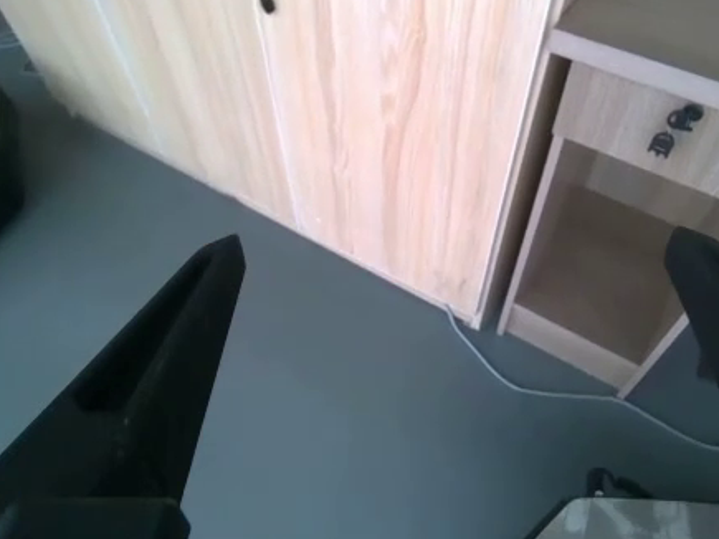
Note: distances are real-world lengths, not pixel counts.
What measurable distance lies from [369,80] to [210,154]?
58.1cm

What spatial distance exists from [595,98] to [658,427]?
29.14 inches

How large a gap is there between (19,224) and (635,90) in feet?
4.757

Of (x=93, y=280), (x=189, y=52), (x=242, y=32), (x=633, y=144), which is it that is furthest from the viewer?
(x=93, y=280)

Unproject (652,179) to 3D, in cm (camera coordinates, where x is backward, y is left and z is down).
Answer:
(-114.7, -64.8, -20.0)

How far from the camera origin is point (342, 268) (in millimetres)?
1324

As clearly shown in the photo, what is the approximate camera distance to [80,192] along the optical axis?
1.499 meters

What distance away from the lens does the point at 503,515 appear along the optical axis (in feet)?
3.182

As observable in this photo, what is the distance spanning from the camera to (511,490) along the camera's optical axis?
995mm

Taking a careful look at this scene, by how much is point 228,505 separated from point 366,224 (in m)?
0.585

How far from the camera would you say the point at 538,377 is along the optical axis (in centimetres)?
112.5

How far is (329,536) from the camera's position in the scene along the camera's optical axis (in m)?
0.961

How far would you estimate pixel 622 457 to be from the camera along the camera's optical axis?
1018mm

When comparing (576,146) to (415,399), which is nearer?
(576,146)

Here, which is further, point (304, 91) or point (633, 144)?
point (304, 91)

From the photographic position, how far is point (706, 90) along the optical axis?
56.4 centimetres

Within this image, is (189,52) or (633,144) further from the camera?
(189,52)

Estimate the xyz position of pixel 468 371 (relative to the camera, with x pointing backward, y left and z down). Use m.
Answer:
(-1.144, -0.235, 0.218)

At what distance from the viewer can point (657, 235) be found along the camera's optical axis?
1179 mm

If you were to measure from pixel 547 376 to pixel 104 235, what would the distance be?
1122mm

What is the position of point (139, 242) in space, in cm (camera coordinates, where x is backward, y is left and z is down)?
(-139.2, 54.7, -6.8)

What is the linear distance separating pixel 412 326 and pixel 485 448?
30.9cm

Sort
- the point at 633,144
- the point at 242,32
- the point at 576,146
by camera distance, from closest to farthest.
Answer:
1. the point at 633,144
2. the point at 576,146
3. the point at 242,32
